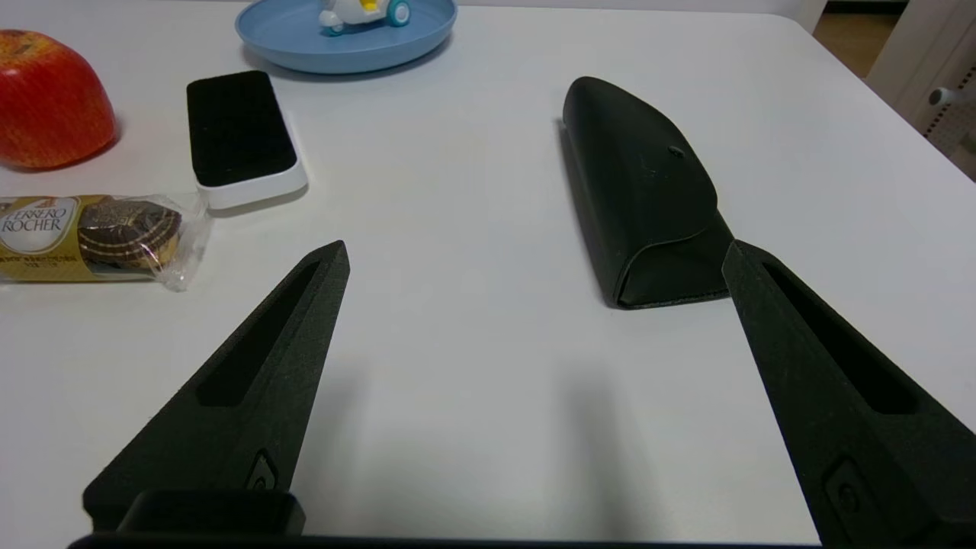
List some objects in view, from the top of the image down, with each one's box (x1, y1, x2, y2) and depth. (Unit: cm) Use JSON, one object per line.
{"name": "blue plate", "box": [236, 0, 457, 74], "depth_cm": 47.2}
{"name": "red apple", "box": [0, 30, 115, 169], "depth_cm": 30.1}
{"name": "chocolate candy pack", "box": [0, 194, 209, 291], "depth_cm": 23.4}

